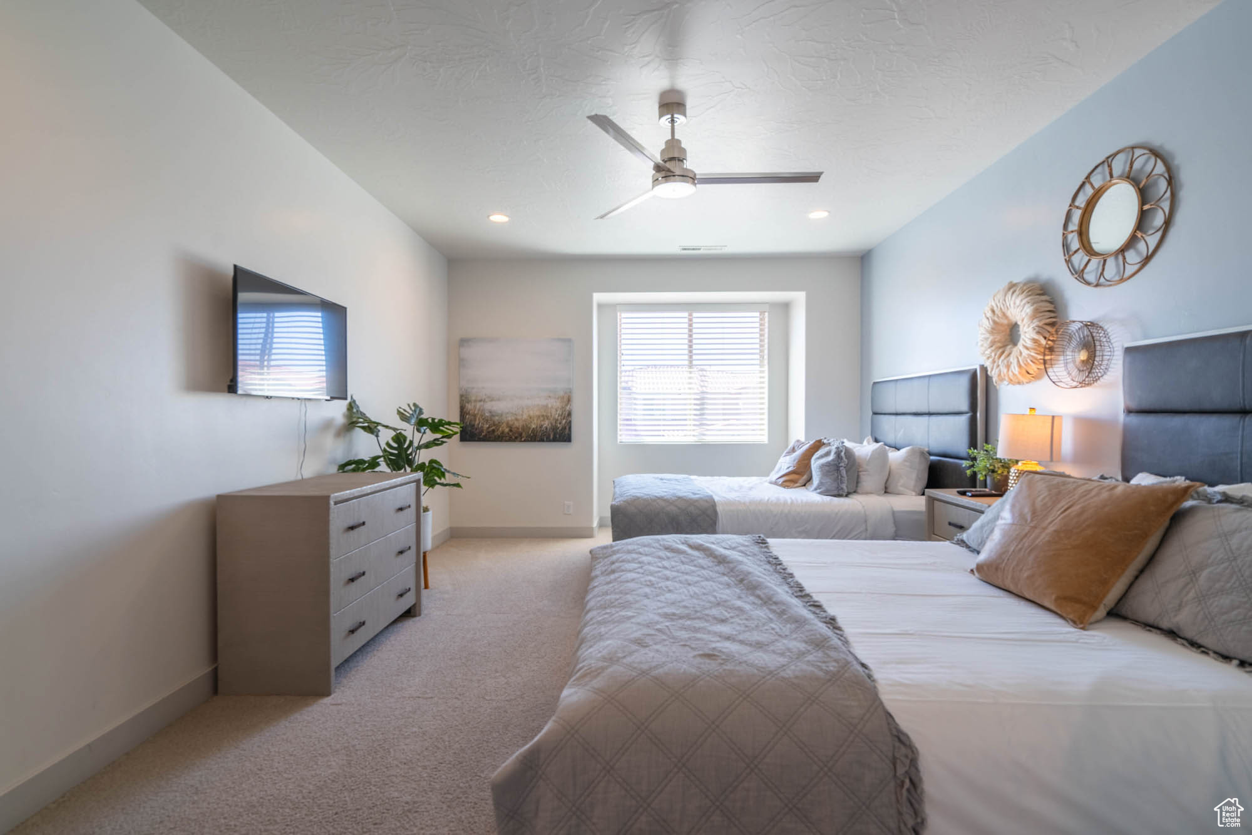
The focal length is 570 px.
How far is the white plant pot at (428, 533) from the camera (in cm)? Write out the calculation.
Endpoints: (427, 507), (427, 552)
Real size ≈ 28.4 cm
Size in pixels = 552 − 507 = 45 px
Distance from the camera = focal length × real size ÷ size in pixels = 570 × 28.4 ÷ 45 = 359.7 cm
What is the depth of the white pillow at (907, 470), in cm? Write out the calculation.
Endpoints: (911, 445), (910, 495)
Real size ≈ 33.5 cm
Size in pixels = √((911 − 910)² + (495 − 445)²) = 50 px
Distance from the camera = focal length × real size ÷ size in pixels = 570 × 33.5 ÷ 50 = 381.9 cm
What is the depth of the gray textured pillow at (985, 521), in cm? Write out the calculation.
Endpoints: (955, 543), (1008, 497)
Real size ≈ 27.8 cm
Size in pixels = √((1008 − 955)² + (543 − 497)²) = 70 px
Distance from the camera = focal length × real size ÷ size in pixels = 570 × 27.8 ÷ 70 = 226.4 cm
